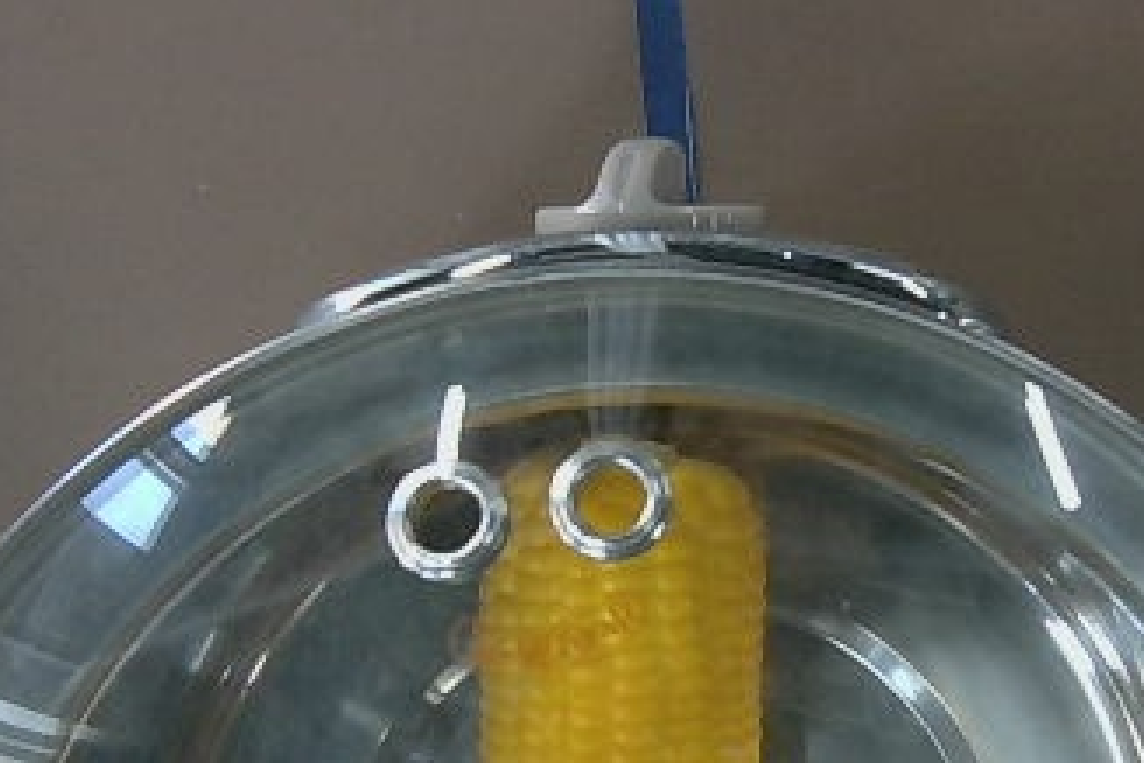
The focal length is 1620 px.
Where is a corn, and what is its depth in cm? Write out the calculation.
Pixel: (613, 663)
Edge pixels: (484, 698), (760, 698)
Span in the image = 760 - 484 = 276 px
Real span ≈ 4.8 cm
Distance = focal length · real span / span in the image = 1620 · 4.8 / 276 = 28.2 cm
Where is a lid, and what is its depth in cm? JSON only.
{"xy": [638, 568], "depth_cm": 26.5}
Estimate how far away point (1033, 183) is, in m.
0.355
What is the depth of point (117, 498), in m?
0.225
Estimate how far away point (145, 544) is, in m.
0.229
